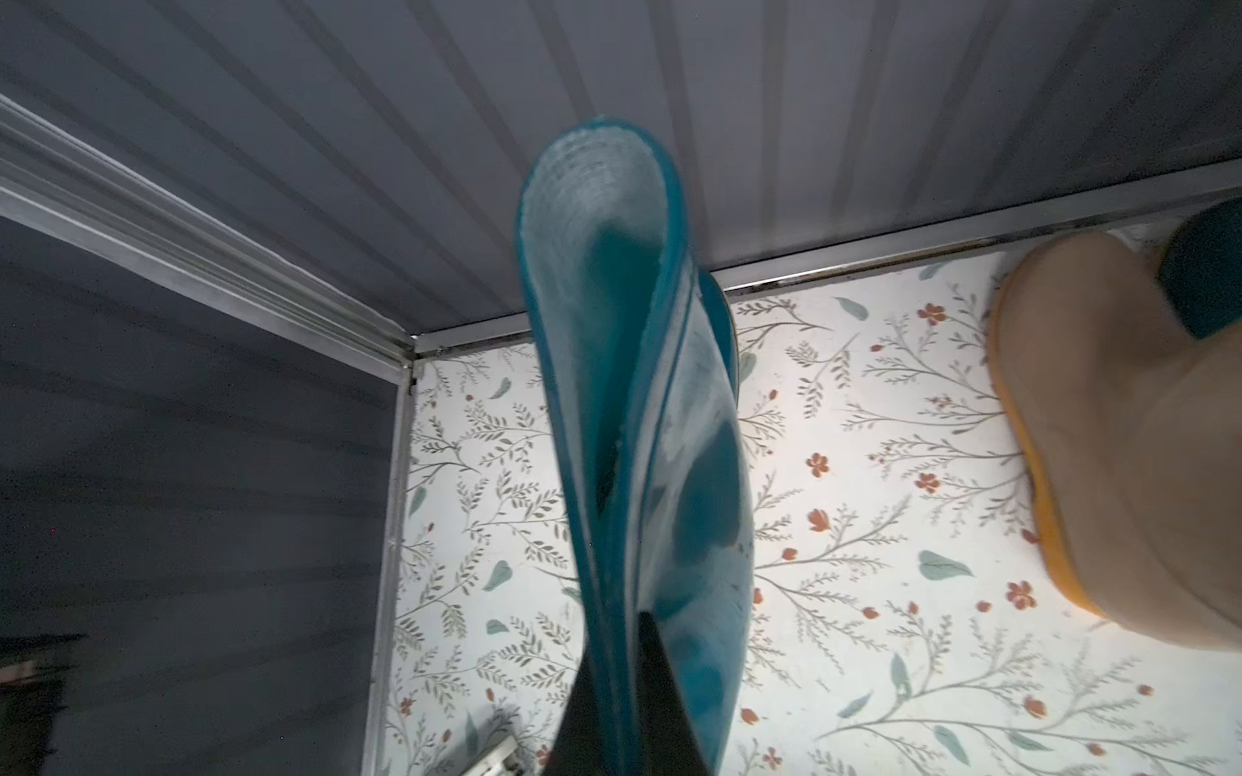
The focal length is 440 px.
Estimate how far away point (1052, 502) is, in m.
0.273
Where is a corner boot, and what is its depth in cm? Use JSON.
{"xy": [1119, 394], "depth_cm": 24.7}
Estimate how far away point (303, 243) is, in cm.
36.6
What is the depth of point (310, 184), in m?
0.309
